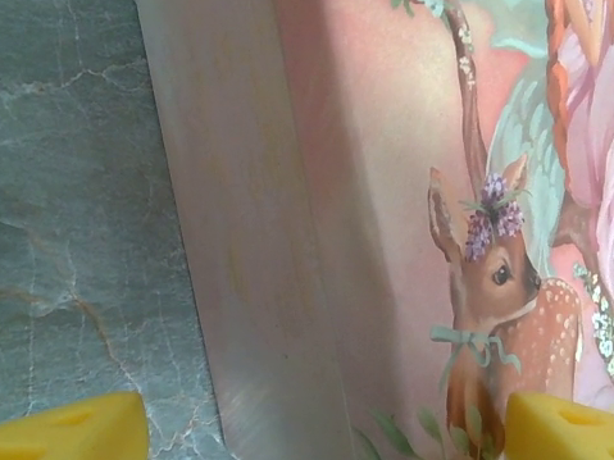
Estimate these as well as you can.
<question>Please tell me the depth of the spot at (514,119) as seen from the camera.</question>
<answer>92 millimeters.</answer>
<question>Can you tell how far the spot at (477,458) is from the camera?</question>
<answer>85 millimeters.</answer>
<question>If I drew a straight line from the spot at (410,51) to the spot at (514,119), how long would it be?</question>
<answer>27 millimeters.</answer>
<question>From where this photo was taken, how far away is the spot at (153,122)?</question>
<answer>142 millimeters.</answer>
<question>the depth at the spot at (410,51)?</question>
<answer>78 millimeters.</answer>
